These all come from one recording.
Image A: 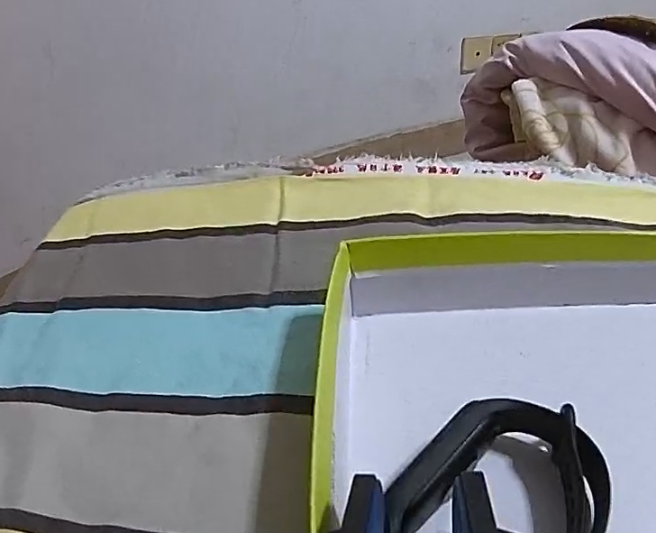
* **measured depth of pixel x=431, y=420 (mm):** 165
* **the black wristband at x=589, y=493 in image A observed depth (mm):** 130
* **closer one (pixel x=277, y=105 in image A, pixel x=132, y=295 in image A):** pixel x=132, y=295 in image A
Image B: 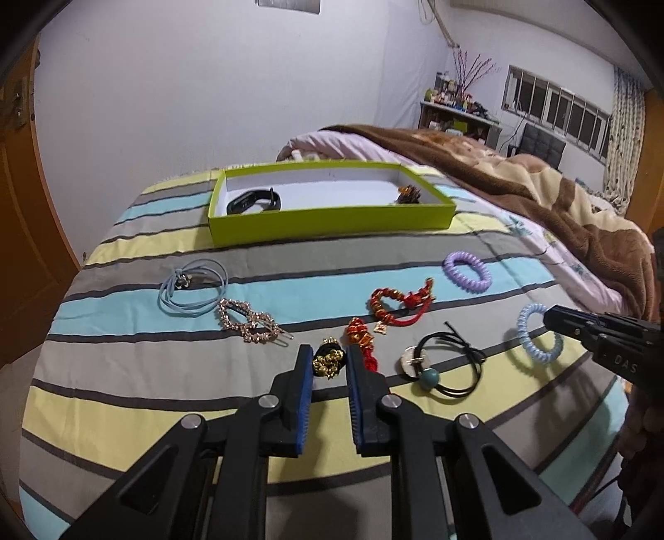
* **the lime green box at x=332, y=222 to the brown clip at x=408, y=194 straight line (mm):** 130
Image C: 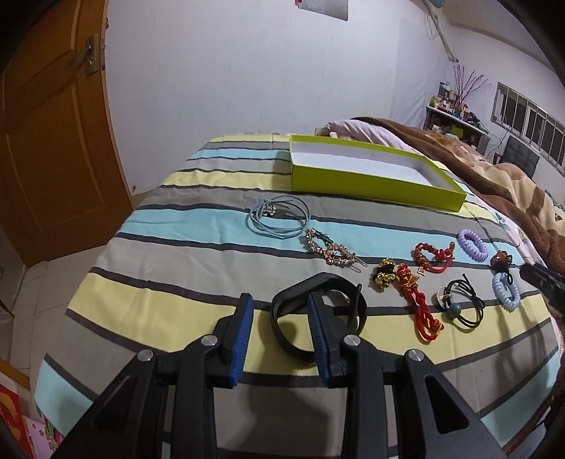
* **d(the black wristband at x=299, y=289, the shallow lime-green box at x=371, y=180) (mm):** 174
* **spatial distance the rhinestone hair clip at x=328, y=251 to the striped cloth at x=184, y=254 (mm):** 125
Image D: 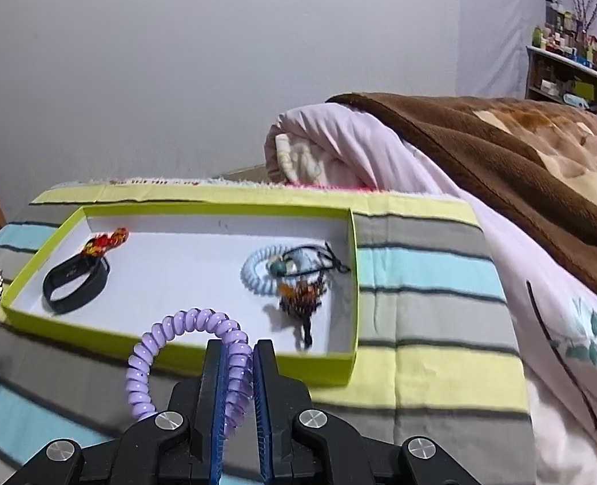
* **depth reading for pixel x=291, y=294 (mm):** 234
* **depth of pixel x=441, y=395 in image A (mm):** 173
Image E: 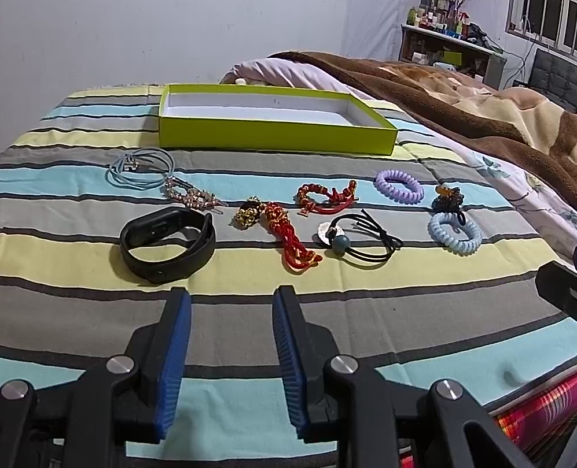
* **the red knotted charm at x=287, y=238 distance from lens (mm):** 248
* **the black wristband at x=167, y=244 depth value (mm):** 231
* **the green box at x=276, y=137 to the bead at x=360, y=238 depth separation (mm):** 96
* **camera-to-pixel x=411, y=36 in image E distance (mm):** 2243
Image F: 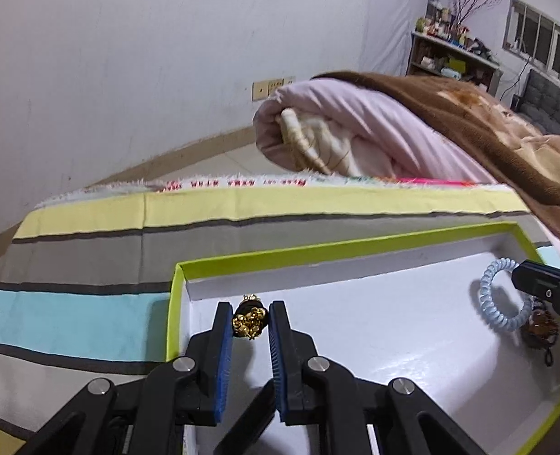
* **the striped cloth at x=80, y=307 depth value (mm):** 136
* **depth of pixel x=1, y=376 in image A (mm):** 202
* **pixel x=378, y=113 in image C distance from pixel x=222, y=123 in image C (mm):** 1284
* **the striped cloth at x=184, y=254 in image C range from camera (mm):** 175
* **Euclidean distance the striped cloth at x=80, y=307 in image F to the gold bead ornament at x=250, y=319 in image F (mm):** 110
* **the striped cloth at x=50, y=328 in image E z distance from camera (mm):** 154
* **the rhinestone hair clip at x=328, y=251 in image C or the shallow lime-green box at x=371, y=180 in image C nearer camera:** rhinestone hair clip
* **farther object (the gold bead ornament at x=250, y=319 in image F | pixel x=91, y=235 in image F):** pixel x=91, y=235 in image F
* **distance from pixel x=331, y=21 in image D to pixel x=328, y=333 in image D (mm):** 1310
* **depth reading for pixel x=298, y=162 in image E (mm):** 363
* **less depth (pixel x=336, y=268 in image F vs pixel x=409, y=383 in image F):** pixel x=409, y=383 in image F
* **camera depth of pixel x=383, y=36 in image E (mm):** 2113
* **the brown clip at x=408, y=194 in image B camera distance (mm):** 305
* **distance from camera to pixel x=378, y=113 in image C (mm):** 1454
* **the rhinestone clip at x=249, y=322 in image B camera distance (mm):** 172
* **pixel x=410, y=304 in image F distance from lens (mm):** 161
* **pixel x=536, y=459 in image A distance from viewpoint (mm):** 147
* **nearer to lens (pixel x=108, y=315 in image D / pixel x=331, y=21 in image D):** pixel x=108, y=315 in image D
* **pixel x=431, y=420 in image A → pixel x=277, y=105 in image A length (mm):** 1059
